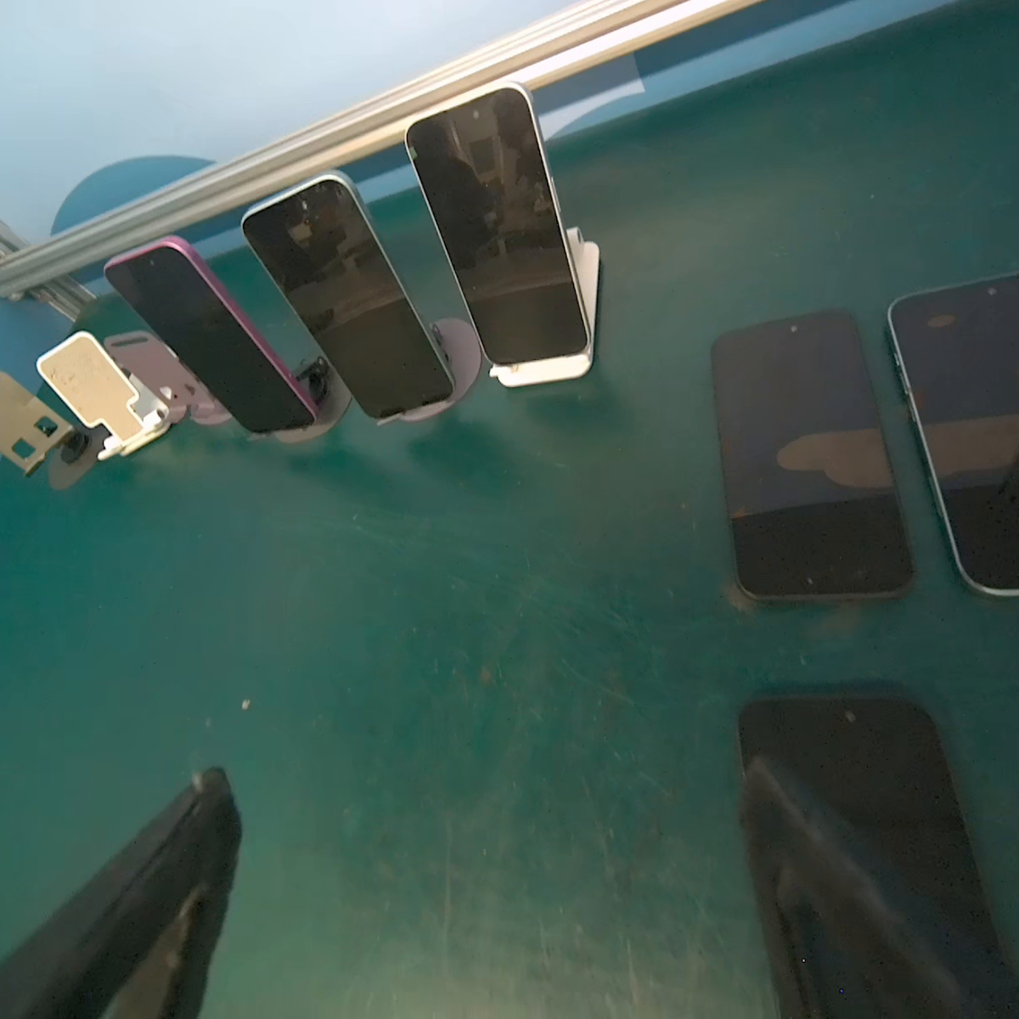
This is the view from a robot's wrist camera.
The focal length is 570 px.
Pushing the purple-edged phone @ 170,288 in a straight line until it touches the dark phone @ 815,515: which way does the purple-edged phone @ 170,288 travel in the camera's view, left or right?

right

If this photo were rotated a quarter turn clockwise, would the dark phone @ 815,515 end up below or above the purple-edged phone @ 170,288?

below

